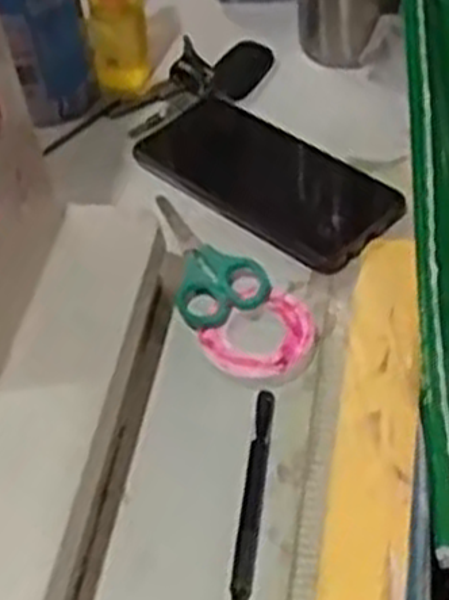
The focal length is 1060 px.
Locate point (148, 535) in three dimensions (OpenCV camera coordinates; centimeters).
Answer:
(-3.6, 11.2, 51.2)

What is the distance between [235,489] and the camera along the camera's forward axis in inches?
20.10

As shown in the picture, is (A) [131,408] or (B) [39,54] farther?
(B) [39,54]

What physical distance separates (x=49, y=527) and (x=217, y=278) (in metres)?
0.19

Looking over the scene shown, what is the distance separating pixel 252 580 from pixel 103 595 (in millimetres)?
71

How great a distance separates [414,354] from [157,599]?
0.590 feet

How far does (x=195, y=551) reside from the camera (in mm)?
498

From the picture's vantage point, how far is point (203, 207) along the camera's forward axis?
25.82 inches

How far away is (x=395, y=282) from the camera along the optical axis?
592 mm

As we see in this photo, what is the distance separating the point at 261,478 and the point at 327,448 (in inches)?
1.49

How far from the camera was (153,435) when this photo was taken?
54.1 cm

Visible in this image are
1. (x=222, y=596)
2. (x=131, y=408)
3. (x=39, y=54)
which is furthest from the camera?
(x=39, y=54)

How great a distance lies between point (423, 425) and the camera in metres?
0.54

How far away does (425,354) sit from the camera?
551mm

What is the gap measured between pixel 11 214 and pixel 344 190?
35.8 cm

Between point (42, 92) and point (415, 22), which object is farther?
point (42, 92)

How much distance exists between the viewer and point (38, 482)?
47.7 centimetres

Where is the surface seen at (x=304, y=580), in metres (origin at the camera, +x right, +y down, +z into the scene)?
(0.037, 0.128, 0.487)

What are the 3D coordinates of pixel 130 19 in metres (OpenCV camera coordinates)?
(-0.063, -0.189, 0.718)

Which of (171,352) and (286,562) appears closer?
(286,562)

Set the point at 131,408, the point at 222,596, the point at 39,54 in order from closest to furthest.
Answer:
the point at 222,596 < the point at 131,408 < the point at 39,54

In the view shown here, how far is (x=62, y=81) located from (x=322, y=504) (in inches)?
13.97

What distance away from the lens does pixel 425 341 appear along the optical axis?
55.5 centimetres
